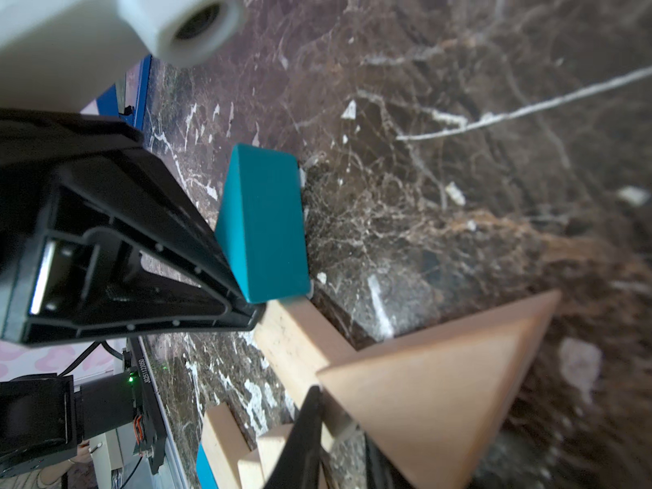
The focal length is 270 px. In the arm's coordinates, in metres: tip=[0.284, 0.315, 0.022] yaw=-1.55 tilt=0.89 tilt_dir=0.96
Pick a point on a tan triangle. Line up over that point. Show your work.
Tan triangle: pixel (419, 408)
Going straight down, the gripper lands at: (364, 391)
Error right in the image ≈ 0.040 m
Error up in the image ≈ 0.021 m (measured in the arm's xy plane; from this camera angle, the point appears below the landing spot)
Image right, in the arm's axes = (cos(yaw), sin(yaw)) = (cos(-1.55), sin(-1.55)) = (0.021, -1.000)
Image up, in the arm's axes = (-sin(yaw), cos(yaw)) = (1.000, 0.021)
Move = error right × image right + error up × image up = 0.040 × (0.021, -1.000) + 0.021 × (1.000, 0.021) = (0.022, -0.040) m
Goal = tip + move = (0.284, 0.315) + (0.022, -0.040) = (0.306, 0.275) m
Length of the move = √(0.022² + (-0.040)²) = 0.046 m
Lined up before moving (within 0.02 m)? 0.046 ≥ 0.02, so no
